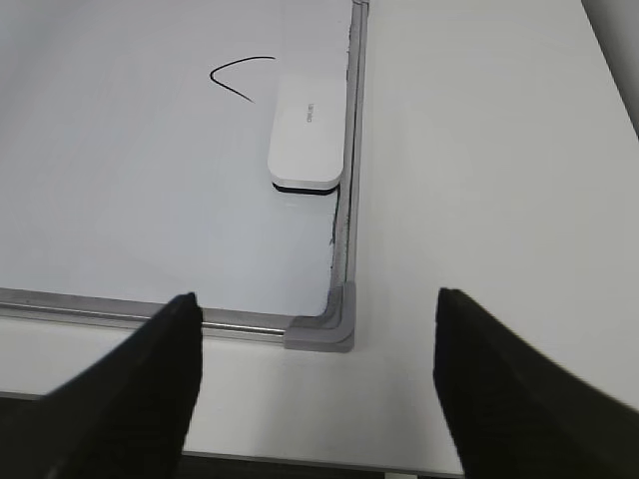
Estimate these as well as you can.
depth reading for the spot at pixel [440, 266] = 37.6cm
depth reading for the spot at pixel [320, 123] = 42.0cm
depth reading for the spot at pixel [413, 289] = 36.4cm
